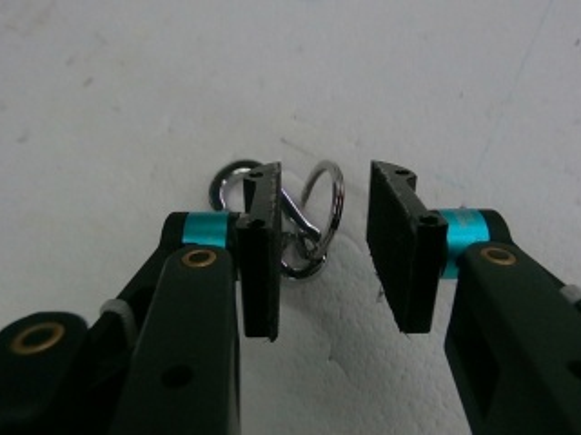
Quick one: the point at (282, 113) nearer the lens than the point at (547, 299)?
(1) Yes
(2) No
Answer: 2
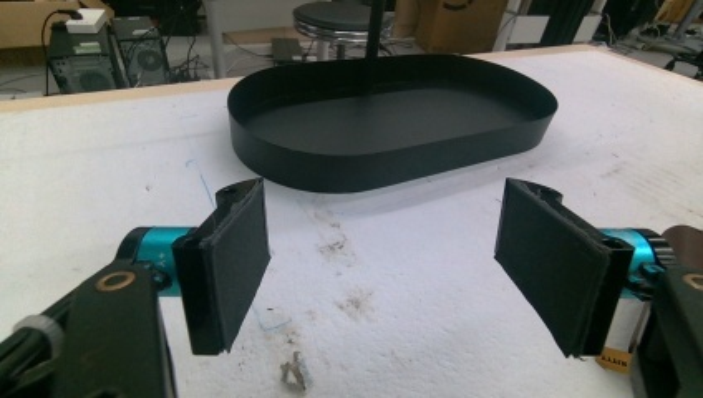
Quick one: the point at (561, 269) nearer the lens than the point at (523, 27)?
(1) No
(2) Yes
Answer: 2
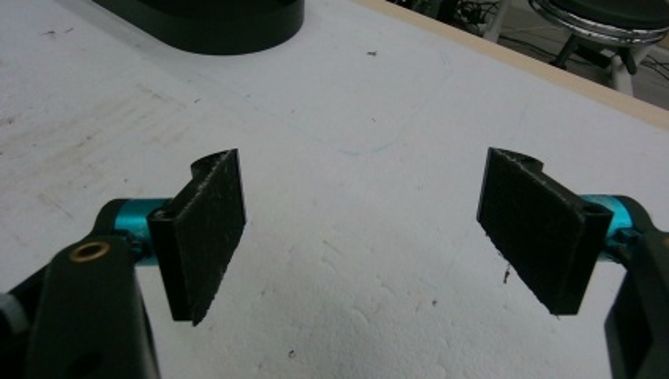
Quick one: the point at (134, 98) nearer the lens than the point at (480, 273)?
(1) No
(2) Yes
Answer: 1
